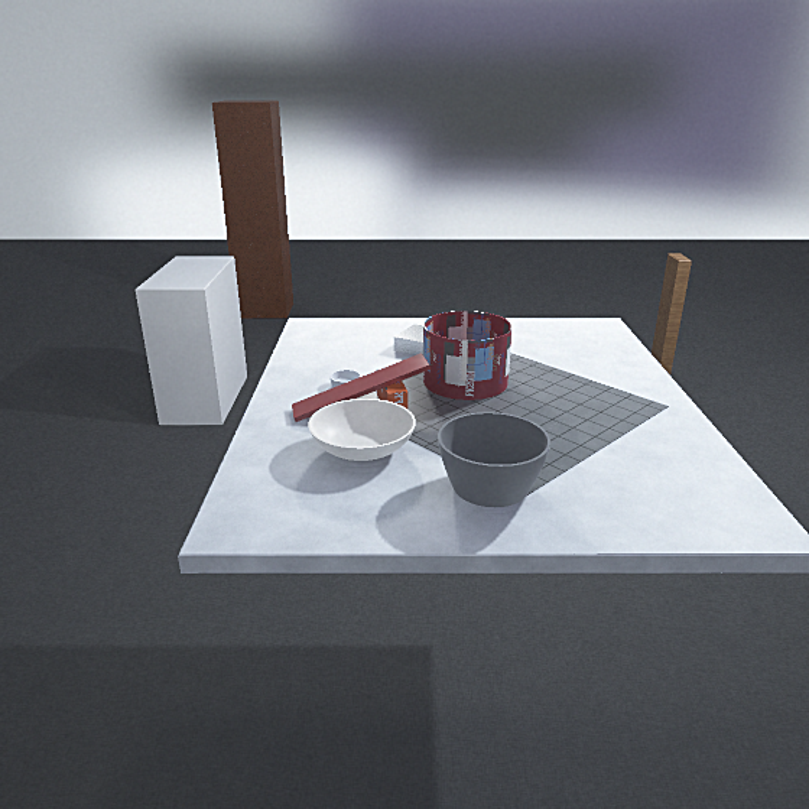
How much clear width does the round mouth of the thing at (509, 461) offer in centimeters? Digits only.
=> 13.6
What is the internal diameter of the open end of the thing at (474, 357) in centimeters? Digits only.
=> 14.7
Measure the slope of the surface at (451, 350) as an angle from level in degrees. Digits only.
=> 90
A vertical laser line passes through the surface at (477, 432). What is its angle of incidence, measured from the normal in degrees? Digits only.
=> 75
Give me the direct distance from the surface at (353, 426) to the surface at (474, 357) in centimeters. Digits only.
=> 23.2
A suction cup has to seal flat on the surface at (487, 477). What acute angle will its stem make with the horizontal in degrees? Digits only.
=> 13
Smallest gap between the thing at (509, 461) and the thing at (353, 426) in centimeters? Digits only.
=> 5.8
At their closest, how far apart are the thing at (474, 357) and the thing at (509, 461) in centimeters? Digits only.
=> 19.0
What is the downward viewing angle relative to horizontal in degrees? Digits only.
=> 26
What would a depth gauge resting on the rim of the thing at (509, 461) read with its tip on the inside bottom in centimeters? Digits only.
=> 6.9
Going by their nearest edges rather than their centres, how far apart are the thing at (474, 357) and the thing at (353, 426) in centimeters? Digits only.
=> 13.8
